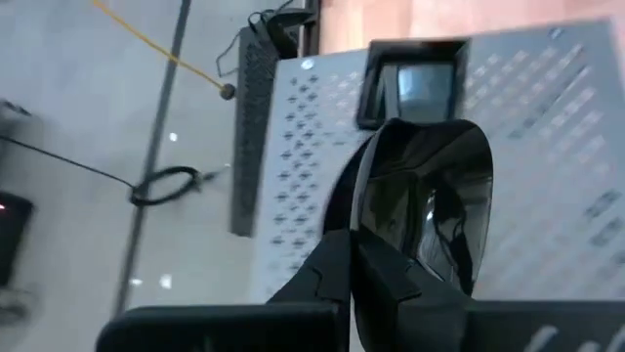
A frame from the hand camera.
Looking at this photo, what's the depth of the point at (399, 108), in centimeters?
20.8 centimeters
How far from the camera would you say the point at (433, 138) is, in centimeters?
12.9 centimeters
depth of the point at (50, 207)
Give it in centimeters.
172.6 centimeters
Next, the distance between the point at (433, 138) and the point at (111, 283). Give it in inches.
68.0 inches
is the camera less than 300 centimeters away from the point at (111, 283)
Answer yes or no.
yes
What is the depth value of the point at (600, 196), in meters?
0.169 meters
